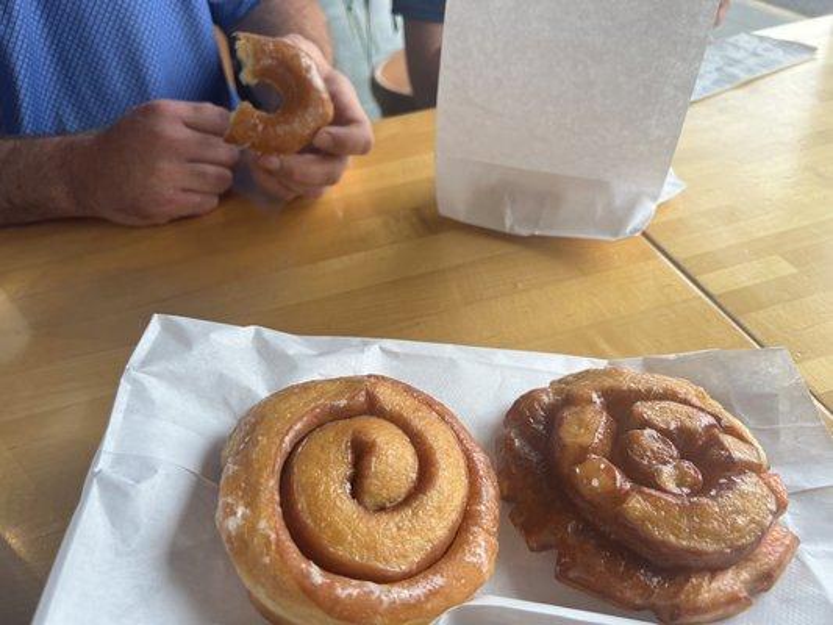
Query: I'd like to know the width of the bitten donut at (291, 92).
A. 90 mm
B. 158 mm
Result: A
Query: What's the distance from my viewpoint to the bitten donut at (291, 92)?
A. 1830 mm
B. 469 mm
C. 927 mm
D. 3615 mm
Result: C
